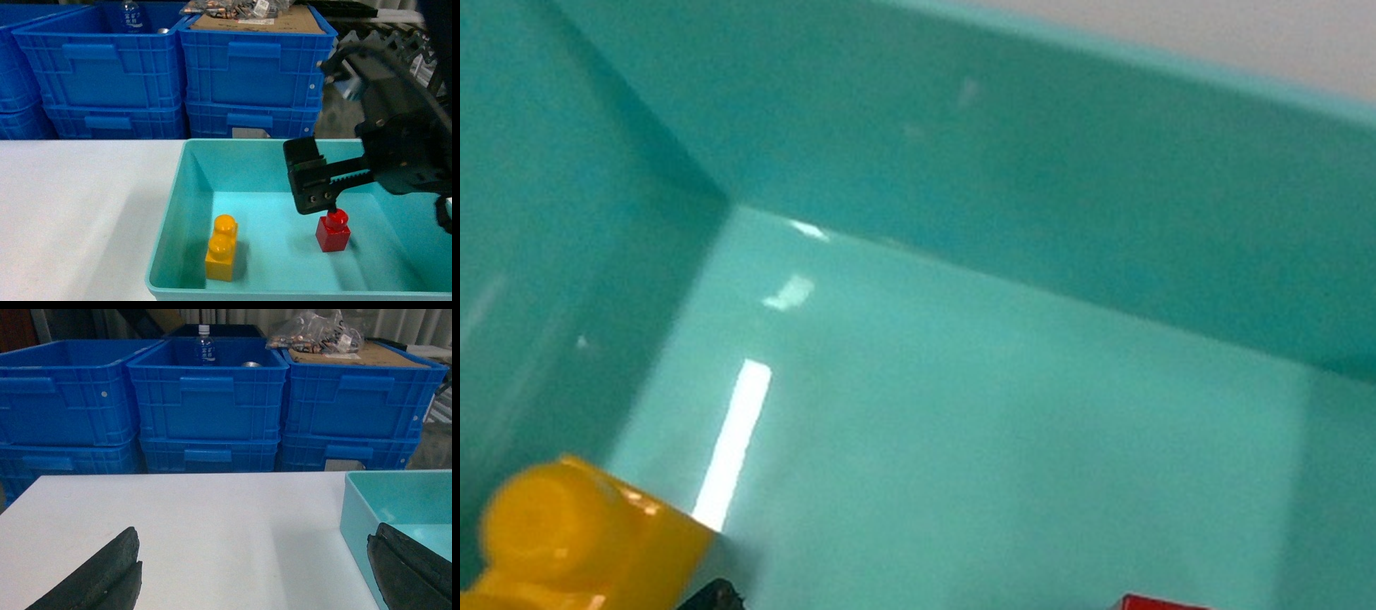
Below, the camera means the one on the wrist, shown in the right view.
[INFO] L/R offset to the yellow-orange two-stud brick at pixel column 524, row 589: Left: 0.12 m
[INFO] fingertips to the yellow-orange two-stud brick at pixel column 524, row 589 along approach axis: 0.06 m
